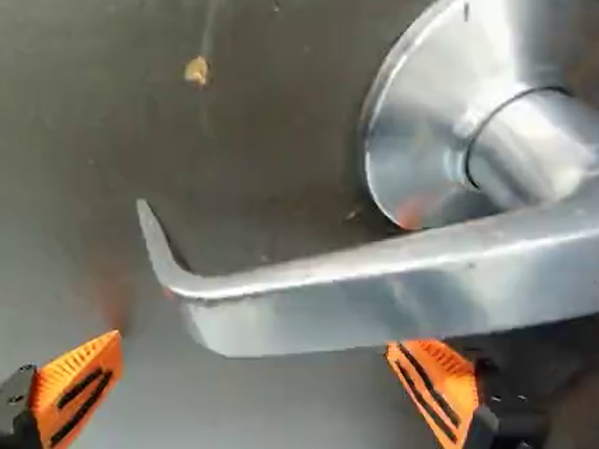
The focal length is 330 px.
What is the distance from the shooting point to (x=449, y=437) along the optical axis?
0.13 m

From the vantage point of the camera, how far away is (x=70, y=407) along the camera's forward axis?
11.4 cm

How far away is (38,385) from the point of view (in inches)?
4.37

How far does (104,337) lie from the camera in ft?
0.47

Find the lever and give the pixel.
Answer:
(355, 298)
